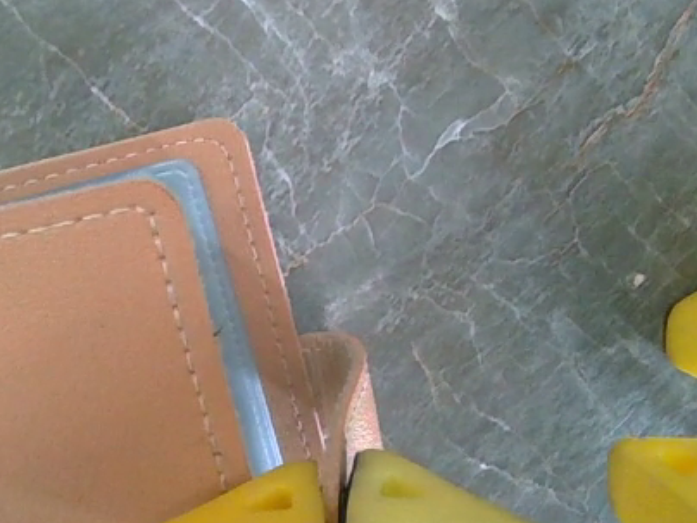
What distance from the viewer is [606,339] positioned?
0.149 meters

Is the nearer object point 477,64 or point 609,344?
point 477,64

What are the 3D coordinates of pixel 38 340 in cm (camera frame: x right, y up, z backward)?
(-4.5, -1.2, -9.9)

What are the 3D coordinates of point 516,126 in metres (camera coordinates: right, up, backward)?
(0.032, 0.026, -0.128)

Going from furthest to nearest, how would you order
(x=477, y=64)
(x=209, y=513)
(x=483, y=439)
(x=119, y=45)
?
(x=483, y=439) > (x=477, y=64) > (x=119, y=45) > (x=209, y=513)

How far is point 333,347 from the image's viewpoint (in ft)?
0.411

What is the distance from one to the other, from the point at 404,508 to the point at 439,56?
78 millimetres

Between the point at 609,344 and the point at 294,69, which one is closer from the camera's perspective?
the point at 294,69

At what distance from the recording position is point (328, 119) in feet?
0.380

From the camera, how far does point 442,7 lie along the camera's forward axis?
11.7 centimetres

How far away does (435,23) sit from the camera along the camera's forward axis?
0.118 metres

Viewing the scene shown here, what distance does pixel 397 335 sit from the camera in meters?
0.131

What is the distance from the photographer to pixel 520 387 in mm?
144

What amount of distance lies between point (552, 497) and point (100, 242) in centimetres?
11.5

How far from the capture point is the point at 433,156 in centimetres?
12.4

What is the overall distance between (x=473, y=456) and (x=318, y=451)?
37mm

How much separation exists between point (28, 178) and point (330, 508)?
6.6 centimetres

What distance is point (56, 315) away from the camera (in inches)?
3.89

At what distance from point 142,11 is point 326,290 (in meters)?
0.056

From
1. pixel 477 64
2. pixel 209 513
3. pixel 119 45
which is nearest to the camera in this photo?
pixel 209 513

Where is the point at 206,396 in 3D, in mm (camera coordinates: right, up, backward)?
(-24, -22, -112)

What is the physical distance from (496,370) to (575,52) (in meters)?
0.065

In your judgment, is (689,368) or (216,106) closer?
(216,106)
